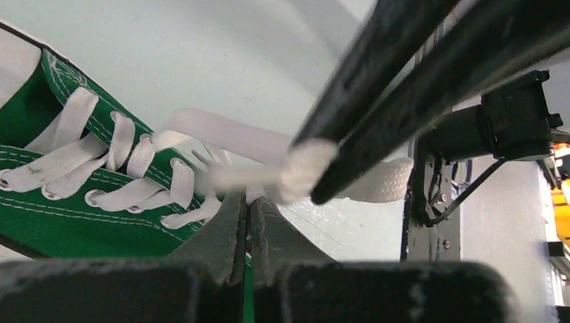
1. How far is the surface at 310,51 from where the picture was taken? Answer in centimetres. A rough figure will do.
37 centimeters
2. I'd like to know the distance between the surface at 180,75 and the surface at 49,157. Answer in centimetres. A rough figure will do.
13 centimeters
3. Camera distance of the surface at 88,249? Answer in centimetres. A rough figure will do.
16 centimeters
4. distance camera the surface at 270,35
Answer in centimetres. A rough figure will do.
33 centimeters
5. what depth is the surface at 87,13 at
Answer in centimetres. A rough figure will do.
22 centimeters
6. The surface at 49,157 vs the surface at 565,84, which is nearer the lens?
the surface at 49,157
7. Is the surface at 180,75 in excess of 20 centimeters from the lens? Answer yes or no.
yes
